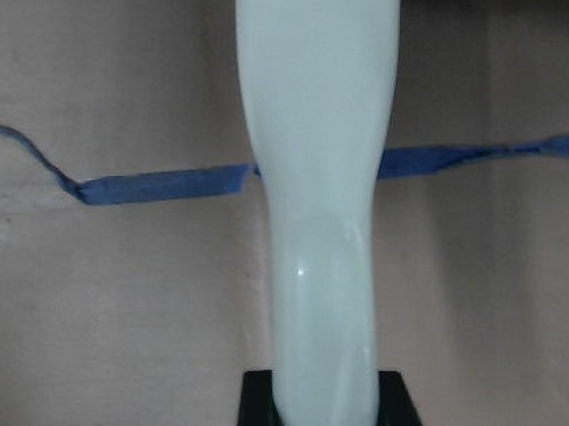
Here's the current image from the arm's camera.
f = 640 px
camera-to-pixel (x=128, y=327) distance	23.6 centimeters
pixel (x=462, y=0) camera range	20.2 centimeters
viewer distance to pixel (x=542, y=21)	20.3 centimeters
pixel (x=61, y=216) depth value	22.6 centimeters
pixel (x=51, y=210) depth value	22.5 centimeters
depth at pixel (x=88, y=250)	22.9 centimeters
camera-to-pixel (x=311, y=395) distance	14.0 centimeters
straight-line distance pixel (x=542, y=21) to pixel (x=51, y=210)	17.8 centimeters
